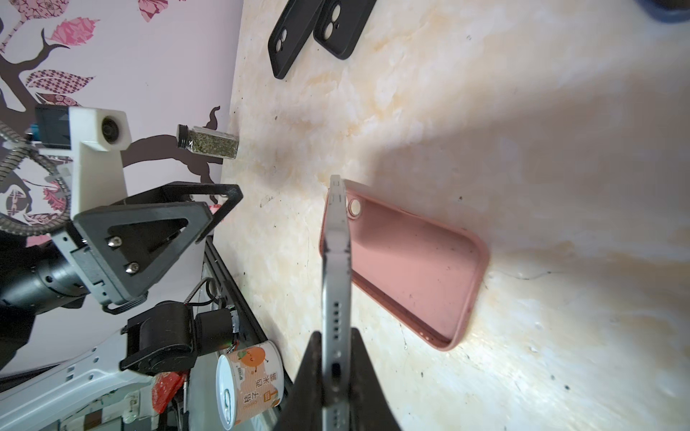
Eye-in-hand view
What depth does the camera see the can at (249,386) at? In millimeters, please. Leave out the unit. 283
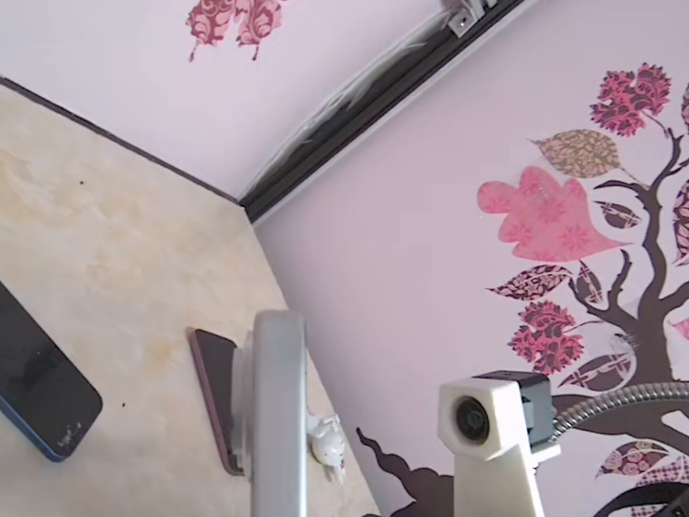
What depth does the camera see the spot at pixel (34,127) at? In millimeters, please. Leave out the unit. 567
